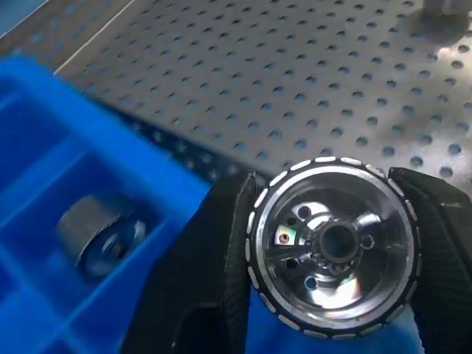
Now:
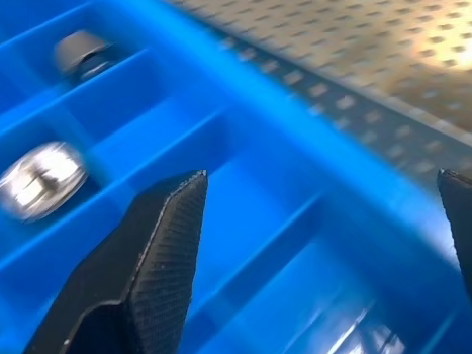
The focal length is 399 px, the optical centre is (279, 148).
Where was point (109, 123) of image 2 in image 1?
hidden
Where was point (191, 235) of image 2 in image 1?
on the gripper
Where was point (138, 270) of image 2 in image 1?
on the gripper
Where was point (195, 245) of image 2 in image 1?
on the gripper
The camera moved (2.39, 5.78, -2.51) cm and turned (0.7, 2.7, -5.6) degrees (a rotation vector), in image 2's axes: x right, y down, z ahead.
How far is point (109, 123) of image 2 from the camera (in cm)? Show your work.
Match in image 1: hidden, so can't triangulate
Estimated depth ≈ 18.9 cm
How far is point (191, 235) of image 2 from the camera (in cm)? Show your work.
Match in image 1: it moves with the camera, so can't triangulate
Estimated depth ≈ 8.9 cm
